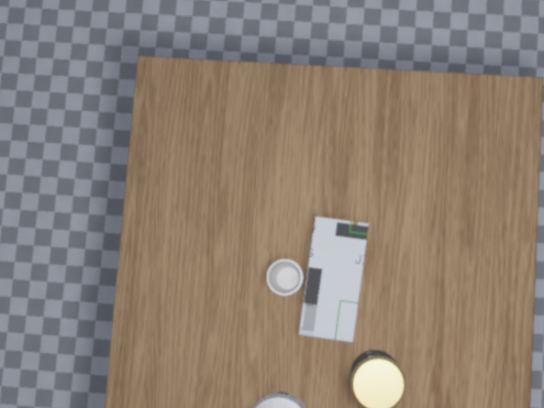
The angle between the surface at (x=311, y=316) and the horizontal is 0°.
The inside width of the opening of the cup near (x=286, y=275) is 42 mm.
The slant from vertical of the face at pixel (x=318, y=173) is 90°.
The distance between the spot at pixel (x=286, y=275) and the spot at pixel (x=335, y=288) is 84 mm.
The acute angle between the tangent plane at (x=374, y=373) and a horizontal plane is 0°.
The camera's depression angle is 80°.
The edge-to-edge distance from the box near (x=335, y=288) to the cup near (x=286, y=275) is 5 mm.
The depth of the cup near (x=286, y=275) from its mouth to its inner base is 48 mm.
